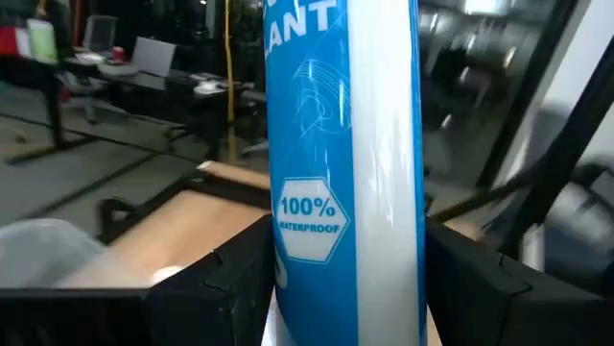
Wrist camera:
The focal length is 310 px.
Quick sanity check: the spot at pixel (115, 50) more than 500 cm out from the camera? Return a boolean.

false

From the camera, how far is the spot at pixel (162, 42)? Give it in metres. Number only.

2.561

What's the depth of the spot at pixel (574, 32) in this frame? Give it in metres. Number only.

2.504

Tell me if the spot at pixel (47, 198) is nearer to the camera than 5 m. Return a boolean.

true

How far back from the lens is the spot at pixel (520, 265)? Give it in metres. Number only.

0.067

